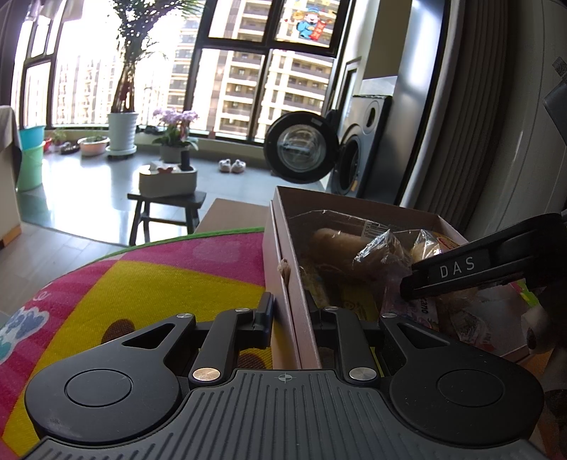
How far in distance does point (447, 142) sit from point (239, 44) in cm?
220.5

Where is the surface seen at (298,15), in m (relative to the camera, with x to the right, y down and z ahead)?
(0.129, -2.082, 1.894)

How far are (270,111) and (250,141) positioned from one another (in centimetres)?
36.2

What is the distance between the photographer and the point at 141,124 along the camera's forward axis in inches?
88.93

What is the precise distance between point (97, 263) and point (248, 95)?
250.6cm

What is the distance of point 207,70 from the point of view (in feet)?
7.05

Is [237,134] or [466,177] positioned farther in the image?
[237,134]

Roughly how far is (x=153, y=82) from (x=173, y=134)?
0.75 meters

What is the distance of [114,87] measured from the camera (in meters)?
2.05

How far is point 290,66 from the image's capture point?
2163mm

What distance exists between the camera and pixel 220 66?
214.2 centimetres

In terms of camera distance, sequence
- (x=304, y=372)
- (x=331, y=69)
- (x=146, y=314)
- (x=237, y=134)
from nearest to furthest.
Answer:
(x=304, y=372)
(x=146, y=314)
(x=331, y=69)
(x=237, y=134)

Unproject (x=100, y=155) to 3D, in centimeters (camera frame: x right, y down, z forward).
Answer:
(-178.1, -75.2, 202.6)

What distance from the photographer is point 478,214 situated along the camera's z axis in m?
0.79

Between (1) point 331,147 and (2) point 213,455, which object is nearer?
(2) point 213,455

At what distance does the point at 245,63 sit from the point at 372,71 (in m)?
1.28

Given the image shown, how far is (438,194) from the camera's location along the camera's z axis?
0.82 metres

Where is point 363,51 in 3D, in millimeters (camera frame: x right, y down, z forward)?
(580, -1342, 1553)

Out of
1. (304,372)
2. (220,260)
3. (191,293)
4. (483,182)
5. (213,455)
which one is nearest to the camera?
(213,455)

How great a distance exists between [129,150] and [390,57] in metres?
2.26

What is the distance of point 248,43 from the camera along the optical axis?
2.03 metres

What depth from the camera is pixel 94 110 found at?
2161mm

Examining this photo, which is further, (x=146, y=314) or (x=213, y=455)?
(x=146, y=314)
